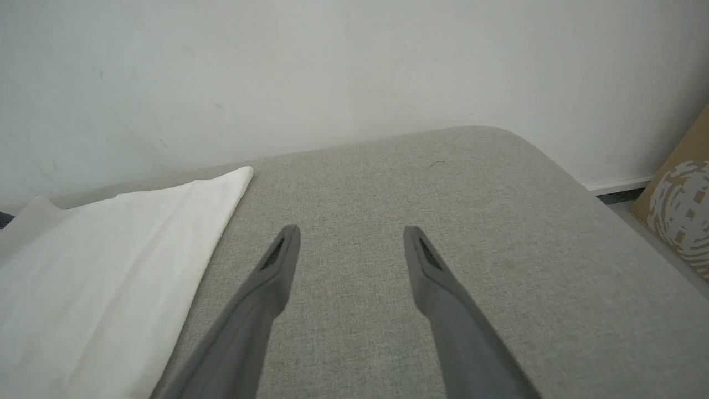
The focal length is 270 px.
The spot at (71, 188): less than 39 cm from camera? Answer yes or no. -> no
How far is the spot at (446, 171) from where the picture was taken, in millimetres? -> 304 mm
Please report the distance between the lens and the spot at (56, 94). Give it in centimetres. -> 40.7 cm
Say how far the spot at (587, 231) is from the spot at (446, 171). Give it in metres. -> 0.137 m
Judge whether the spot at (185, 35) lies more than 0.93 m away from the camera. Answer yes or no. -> no
